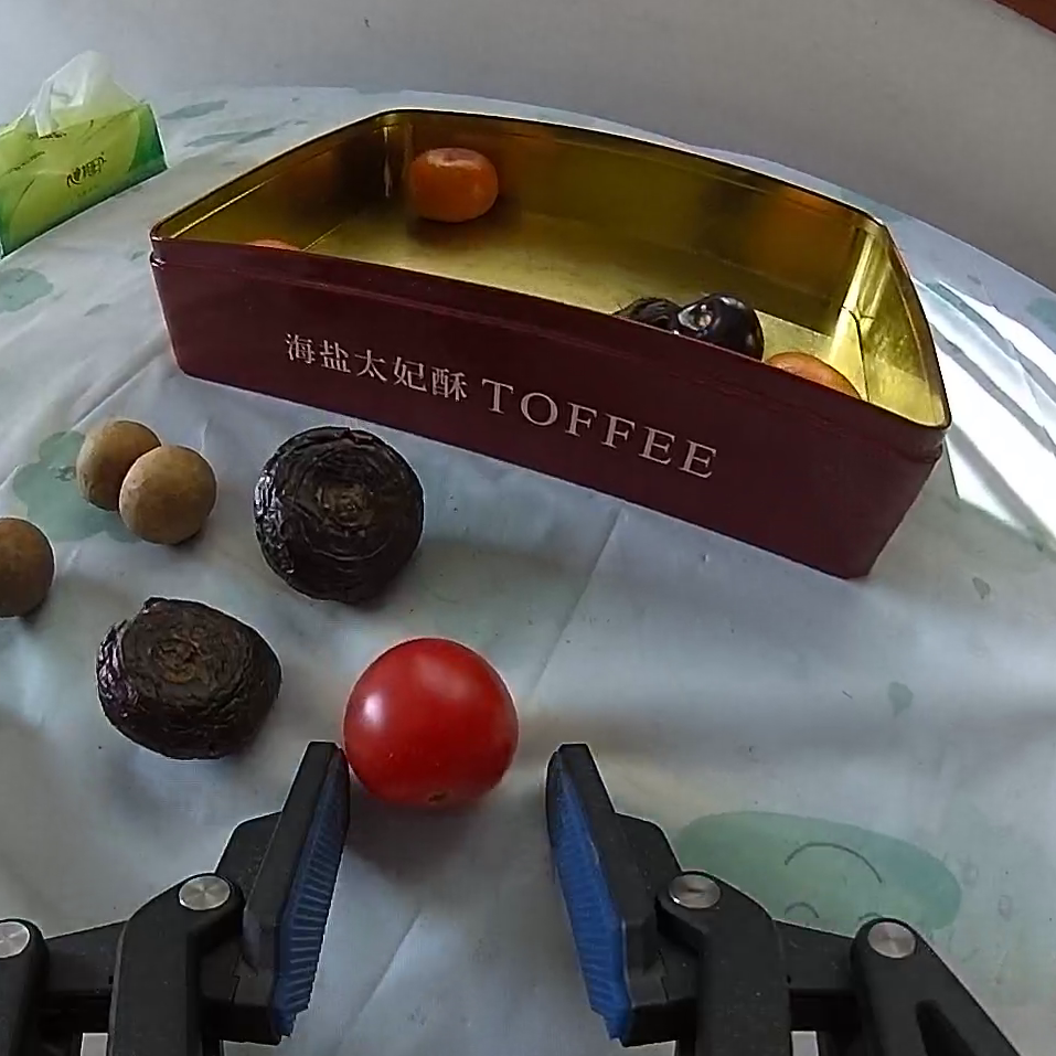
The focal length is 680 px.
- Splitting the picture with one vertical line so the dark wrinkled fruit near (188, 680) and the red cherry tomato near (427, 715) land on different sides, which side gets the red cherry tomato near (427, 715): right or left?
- Right
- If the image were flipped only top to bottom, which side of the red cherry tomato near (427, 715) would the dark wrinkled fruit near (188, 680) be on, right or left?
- Left
